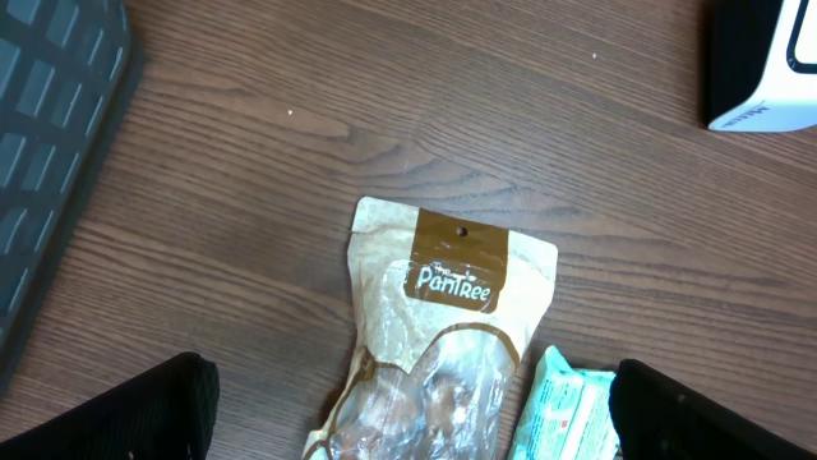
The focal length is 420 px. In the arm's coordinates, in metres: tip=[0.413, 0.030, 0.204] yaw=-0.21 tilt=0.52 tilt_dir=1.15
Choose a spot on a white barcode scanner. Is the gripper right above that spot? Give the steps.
White barcode scanner: pixel (764, 30)
Spot straight below the gripper: (376, 295)
Offset right in the image ≈ 0.256 m
Offset up in the image ≈ 0.179 m
Image right, in the arm's axes = (cos(yaw), sin(yaw)) = (cos(-0.21), sin(-0.21)) = (0.978, -0.208)
Image up, in the arm's axes = (-sin(yaw), cos(yaw)) = (0.208, 0.978)
Move = offset right · image right + offset up · image up = 0.256 · (0.978, -0.208) + 0.179 · (0.208, 0.978) = (0.288, 0.122) m
Goal = tip + move = (0.413, 0.030) + (0.288, 0.122) = (0.701, 0.152) m
Length of the move = √(0.288² + 0.122²) = 0.313 m
Lined up (within 0.02 m)? 0.313 ≥ 0.02, so no
